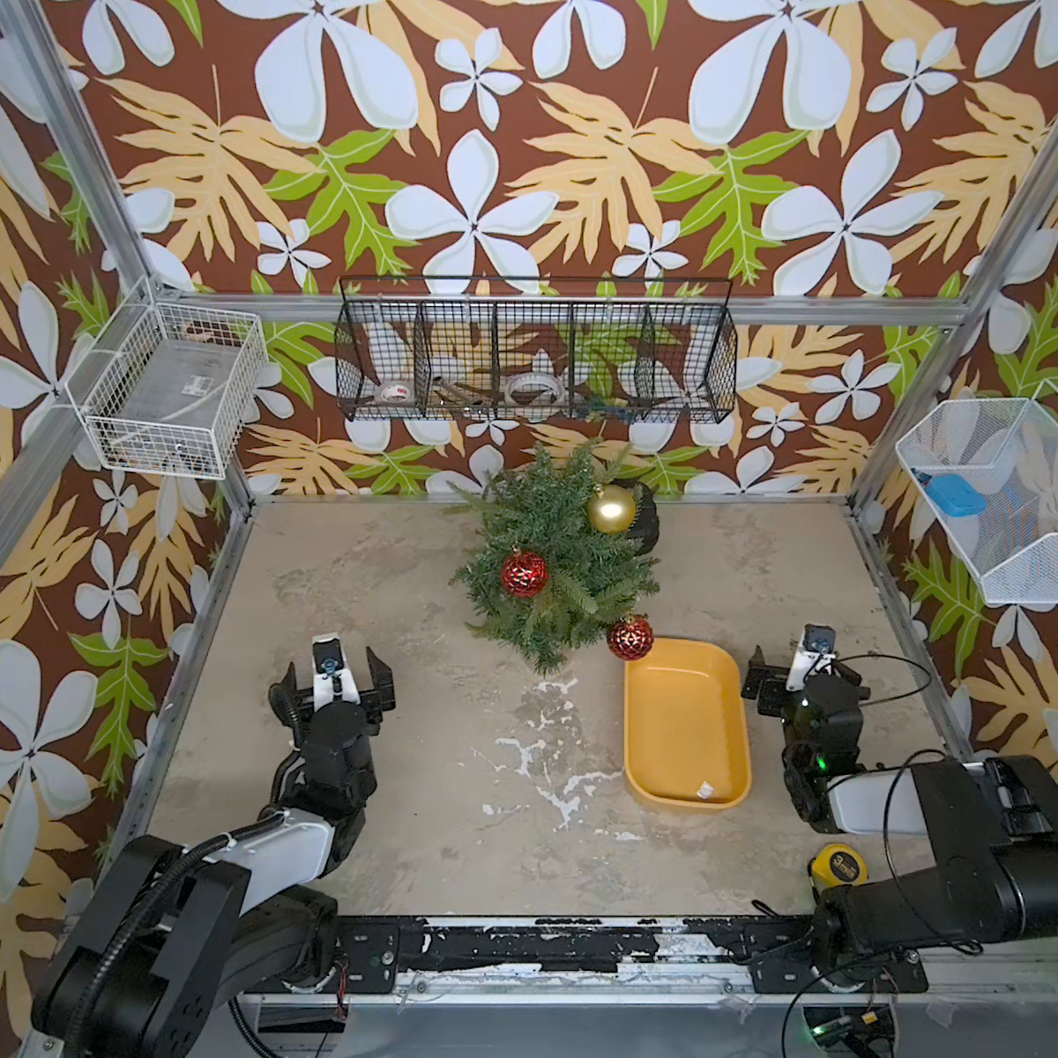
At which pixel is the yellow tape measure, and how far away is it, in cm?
(836, 863), 80.3 cm
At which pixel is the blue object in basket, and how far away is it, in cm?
(956, 495), 87.1 cm
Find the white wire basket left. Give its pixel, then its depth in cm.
(168, 389), 87.0 cm
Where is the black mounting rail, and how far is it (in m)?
(756, 951), 0.756 m
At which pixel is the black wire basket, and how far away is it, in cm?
(664, 348), 99.1 cm
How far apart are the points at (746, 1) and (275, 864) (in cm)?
98.2
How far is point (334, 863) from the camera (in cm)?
66.2
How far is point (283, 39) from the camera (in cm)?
71.1
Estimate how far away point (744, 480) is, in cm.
124.3
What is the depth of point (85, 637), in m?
0.818
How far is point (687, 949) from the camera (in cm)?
76.4
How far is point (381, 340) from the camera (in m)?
0.973
